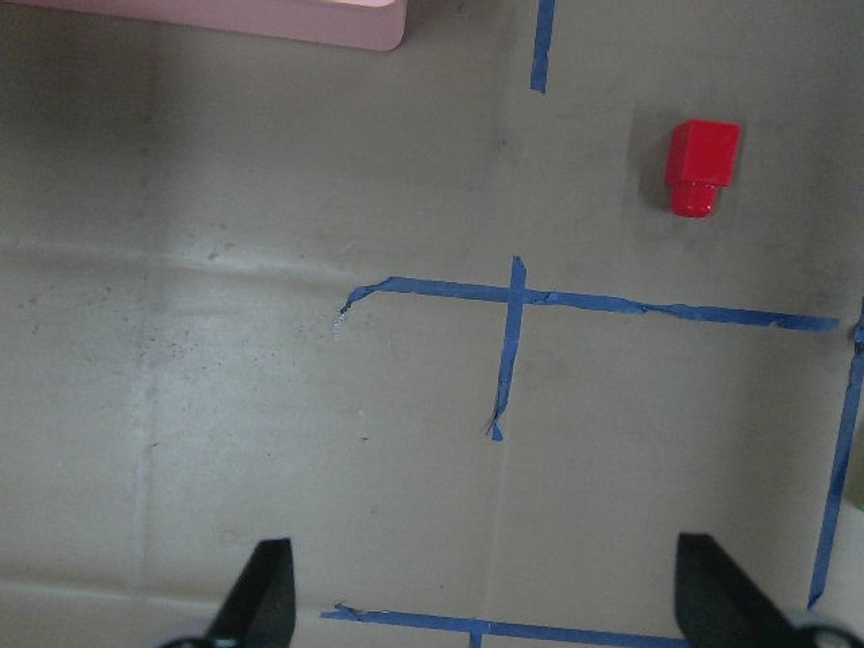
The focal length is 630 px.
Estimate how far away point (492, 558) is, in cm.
44.8
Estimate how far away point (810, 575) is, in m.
0.447
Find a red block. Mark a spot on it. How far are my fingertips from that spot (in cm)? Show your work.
Where the fingertips would meet: at (480, 550), depth ~ 16.0 cm
Red block: at (702, 165), depth ~ 38.4 cm
Ahead = object depth - fingertip depth = 38.4 - 16.0 = 22.4 cm
Right of the fingertips ~ 15.2 cm
Down from the fingertips ~ -15.5 cm
Distance = sqrt(ahead**2 + right**2 + down**2) = sqrt(22.4**2 + 15.2**2 + (-15.5)**2) = 31.2 cm
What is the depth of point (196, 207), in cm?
42.2
